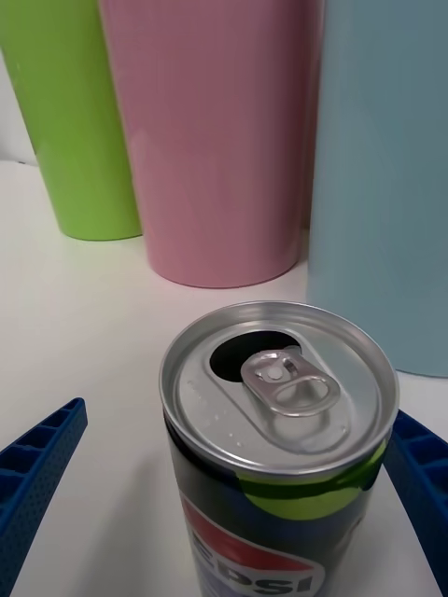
the can located at x=279, y=438 or point x=116, y=0 nearer camera = can located at x=279, y=438
range to point x=325, y=113 (centimetres) = 19.5
point x=78, y=69 depth (centimetres) = 30.9
camera depth of point x=283, y=574 (centimetres) = 8.4
which farther point x=315, y=415 or point x=232, y=146 = point x=232, y=146
3D dist the can located at x=279, y=438 to point x=78, y=69 (centimetres) = 35.2
